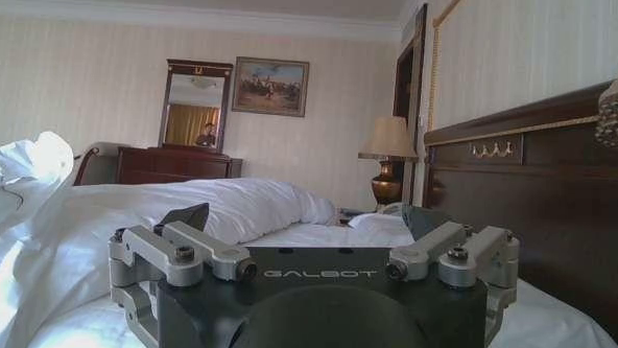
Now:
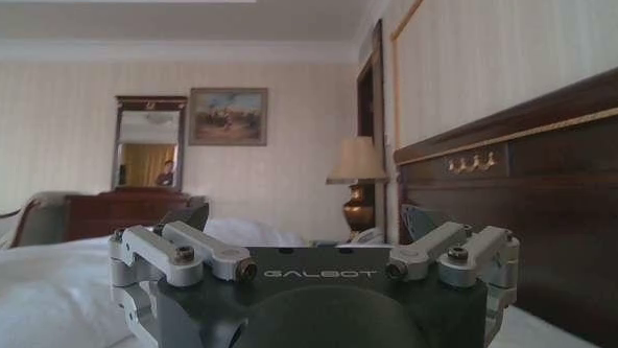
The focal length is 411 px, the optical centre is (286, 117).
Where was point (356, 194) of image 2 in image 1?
[385, 170]
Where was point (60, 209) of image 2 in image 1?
[114, 159]
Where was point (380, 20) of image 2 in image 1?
[425, 4]
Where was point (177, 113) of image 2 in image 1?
[223, 79]
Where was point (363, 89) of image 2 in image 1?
[403, 70]
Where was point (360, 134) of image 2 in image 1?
[395, 113]
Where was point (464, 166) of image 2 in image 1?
[485, 152]
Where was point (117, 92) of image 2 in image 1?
[168, 56]
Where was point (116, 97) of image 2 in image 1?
[167, 61]
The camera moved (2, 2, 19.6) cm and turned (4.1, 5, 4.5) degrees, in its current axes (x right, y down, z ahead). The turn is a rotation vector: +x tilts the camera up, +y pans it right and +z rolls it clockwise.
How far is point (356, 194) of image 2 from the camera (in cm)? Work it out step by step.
Match in image 1: (385, 170)
Lens distortion: small
With the camera's turn undone = (385, 170) rotated by (-4.1, -5, -4.5) degrees = (354, 192)
Shift in x = 354 - 356 = -2 px, too small to triangulate
Depth by eye ≈ 273.1 cm
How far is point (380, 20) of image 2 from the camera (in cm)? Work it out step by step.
Match in image 1: (425, 4)
Lens distortion: small
With the camera's turn undone = (425, 4) rotated by (-4.1, -5, -4.5) degrees = (376, 29)
Shift in y = 29 - 20 = 9 px, too small to triangulate
Depth by eye ≈ 305.8 cm
